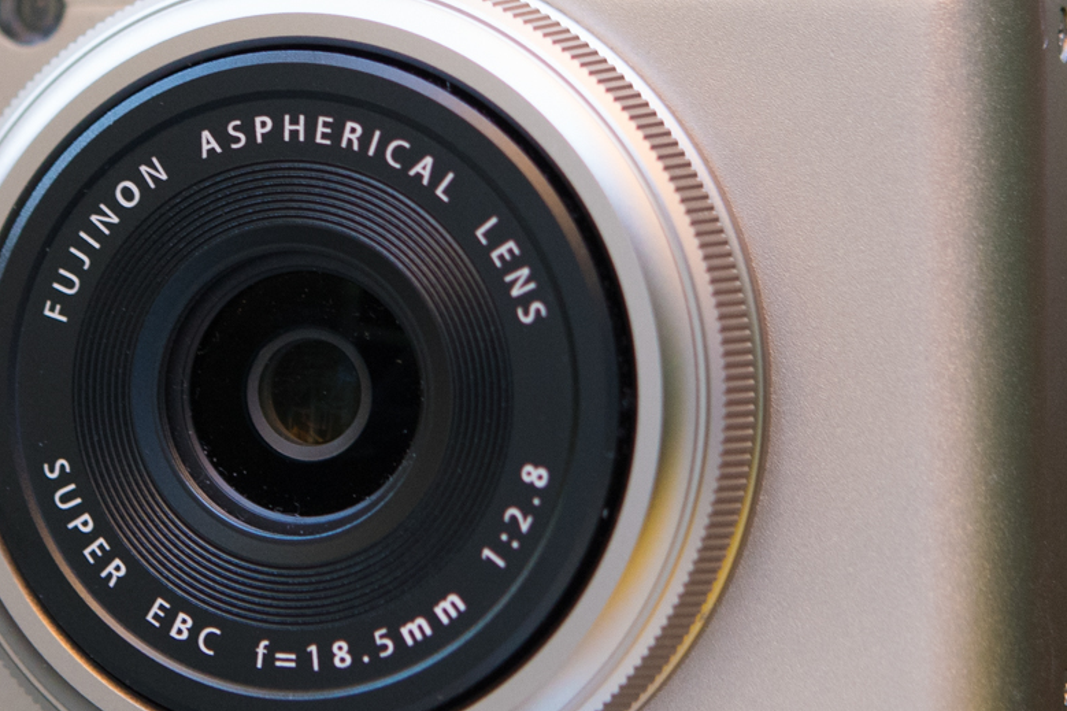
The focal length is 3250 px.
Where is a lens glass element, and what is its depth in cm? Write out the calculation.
Pixel: (302, 395)
Endpoints: (274, 514), (330, 271)
Size in the image = sqrt((330 - 274)^2 + (514 - 271)^2) = 249 px
Real size: about 1.6 cm
Depth = focal length * real size / size in the image = 3250 * 1.6 / 249 = 20.9 cm
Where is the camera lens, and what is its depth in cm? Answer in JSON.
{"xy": [299, 395], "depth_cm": 21.5}
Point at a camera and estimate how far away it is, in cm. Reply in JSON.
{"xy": [299, 345], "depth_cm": 21.4}
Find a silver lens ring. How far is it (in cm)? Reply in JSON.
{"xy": [663, 326], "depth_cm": 20.2}
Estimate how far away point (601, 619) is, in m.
0.203
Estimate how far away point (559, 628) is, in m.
0.204
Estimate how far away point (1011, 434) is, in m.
0.203
